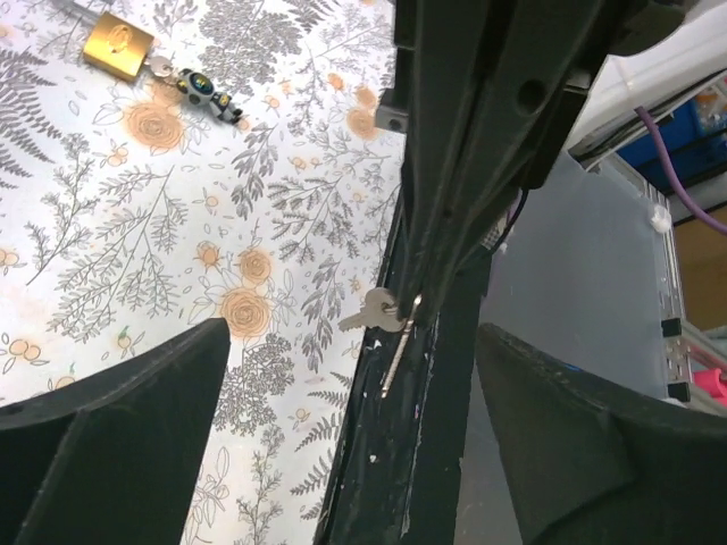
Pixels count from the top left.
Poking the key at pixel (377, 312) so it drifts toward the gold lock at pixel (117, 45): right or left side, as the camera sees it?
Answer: right
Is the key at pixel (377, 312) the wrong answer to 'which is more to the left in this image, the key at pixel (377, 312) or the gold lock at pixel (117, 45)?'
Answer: yes
